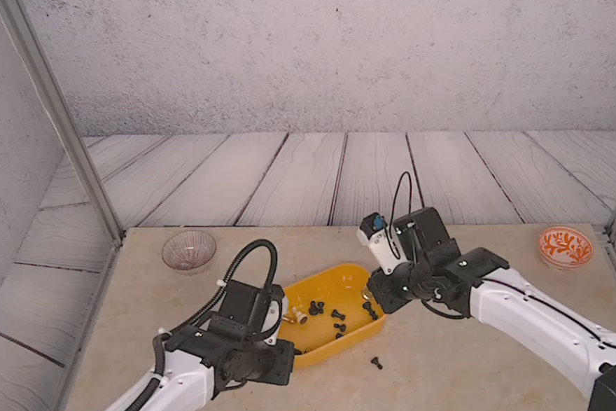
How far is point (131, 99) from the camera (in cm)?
102.6
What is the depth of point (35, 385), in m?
0.952
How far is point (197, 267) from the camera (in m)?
1.112
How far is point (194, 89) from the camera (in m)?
1.009
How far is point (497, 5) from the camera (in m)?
0.894
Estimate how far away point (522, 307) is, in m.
0.587
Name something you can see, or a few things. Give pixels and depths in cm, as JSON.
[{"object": "purple patterned glass bowl", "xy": [188, 249], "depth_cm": 116.7}, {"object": "orange patterned ceramic bowl", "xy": [565, 248], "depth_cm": 116.3}]
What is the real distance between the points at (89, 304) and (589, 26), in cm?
113.0
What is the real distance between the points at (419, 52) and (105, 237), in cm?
81.6
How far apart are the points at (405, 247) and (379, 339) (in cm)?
36.2
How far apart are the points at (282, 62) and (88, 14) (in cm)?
33.3
